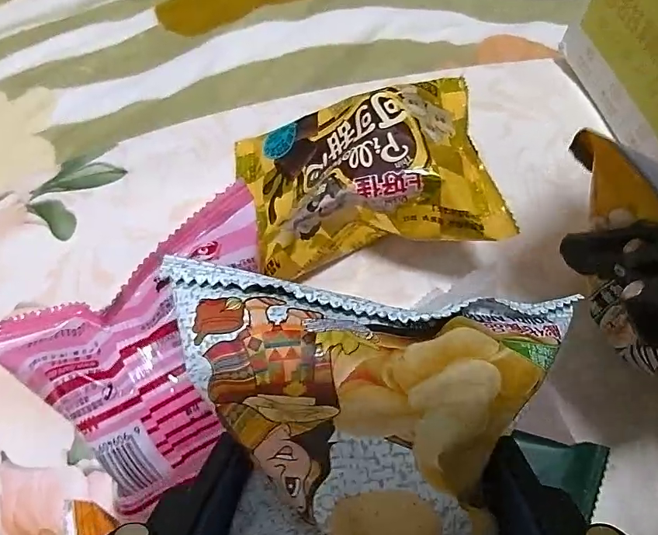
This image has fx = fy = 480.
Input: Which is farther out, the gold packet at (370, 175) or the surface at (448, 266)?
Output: The surface at (448, 266)
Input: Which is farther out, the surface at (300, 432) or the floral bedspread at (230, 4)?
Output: The floral bedspread at (230, 4)
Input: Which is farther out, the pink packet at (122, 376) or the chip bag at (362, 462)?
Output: The pink packet
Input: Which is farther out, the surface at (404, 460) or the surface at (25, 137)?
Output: The surface at (25, 137)
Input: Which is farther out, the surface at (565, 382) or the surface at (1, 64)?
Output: The surface at (1, 64)
